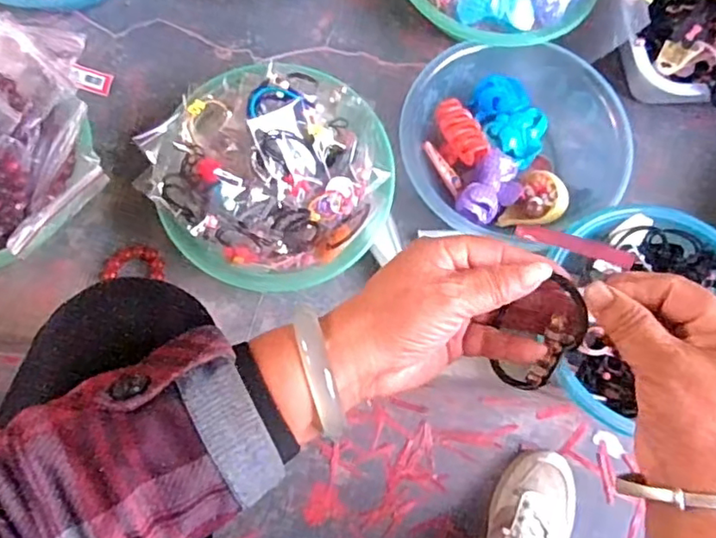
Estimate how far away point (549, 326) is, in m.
0.338
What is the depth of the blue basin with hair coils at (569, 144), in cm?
64.8
